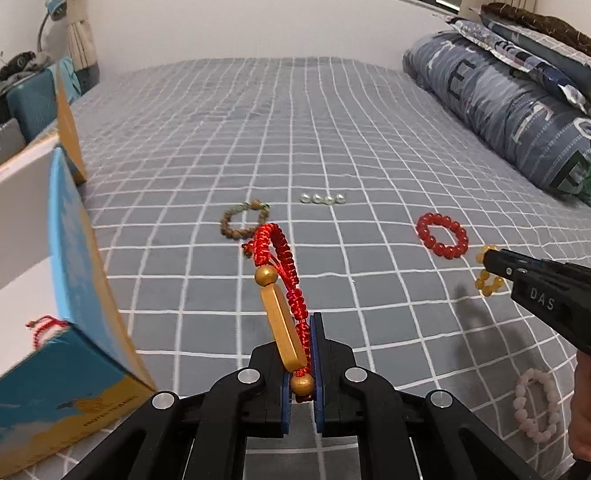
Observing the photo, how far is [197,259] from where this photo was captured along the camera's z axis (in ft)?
0.824

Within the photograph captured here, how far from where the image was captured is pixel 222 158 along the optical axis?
414 mm

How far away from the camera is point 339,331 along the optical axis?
8.17 inches

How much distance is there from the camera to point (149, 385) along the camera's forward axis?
0.152m

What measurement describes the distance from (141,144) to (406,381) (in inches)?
22.98

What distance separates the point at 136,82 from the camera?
821 millimetres

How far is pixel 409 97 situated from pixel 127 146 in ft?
2.900

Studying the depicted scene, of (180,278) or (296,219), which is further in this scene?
(296,219)

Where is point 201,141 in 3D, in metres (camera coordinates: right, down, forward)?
(-0.176, -0.188, 0.472)

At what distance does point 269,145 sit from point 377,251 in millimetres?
291

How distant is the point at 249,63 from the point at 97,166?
0.791 meters

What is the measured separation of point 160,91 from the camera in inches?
29.95

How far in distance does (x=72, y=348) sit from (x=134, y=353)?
10.5 cm

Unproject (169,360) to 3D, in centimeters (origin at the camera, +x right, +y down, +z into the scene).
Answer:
(-9.9, 9.2, 18.1)

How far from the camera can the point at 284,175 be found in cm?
37.8

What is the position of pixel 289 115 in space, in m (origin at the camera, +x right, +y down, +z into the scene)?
(-0.016, -0.297, 0.603)

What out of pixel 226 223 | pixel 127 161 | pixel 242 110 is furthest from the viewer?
pixel 242 110

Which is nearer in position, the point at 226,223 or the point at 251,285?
the point at 251,285

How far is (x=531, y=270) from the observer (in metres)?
0.119

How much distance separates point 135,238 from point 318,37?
1.114 metres

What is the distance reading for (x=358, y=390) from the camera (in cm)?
6.8

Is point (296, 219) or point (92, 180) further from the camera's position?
point (92, 180)

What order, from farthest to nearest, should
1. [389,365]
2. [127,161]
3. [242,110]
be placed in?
[242,110]
[127,161]
[389,365]
